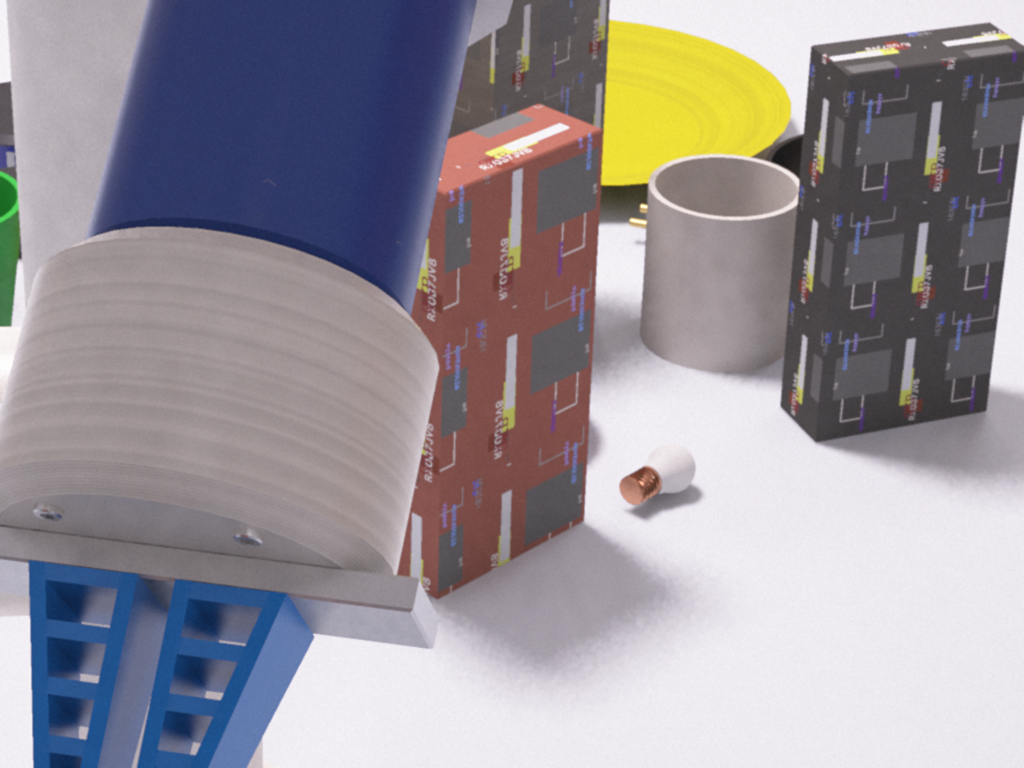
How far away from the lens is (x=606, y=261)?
149.4 centimetres

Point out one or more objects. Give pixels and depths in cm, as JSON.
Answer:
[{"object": "bulb", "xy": [659, 474], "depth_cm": 127.1}]

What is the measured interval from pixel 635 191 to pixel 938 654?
1.508 ft

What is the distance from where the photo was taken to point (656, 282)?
4.553 feet

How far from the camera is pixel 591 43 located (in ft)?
4.480

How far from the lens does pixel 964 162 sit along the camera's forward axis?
1.289 meters

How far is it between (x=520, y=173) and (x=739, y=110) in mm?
520

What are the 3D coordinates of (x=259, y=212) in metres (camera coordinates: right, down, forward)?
(-0.042, -0.028, 0.474)

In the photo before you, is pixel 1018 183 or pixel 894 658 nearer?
pixel 894 658

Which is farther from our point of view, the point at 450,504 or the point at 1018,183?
the point at 1018,183

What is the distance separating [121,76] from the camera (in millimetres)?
816

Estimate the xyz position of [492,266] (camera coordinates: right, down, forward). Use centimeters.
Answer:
(-0.8, -4.7, 115.2)

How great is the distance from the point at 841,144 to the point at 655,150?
0.358 metres

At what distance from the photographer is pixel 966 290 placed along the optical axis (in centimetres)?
132.4

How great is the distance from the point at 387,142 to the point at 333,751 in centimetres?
64.9

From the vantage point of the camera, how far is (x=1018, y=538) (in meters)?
1.263

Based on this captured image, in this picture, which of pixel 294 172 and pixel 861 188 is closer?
pixel 294 172

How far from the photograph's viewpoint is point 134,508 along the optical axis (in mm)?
457
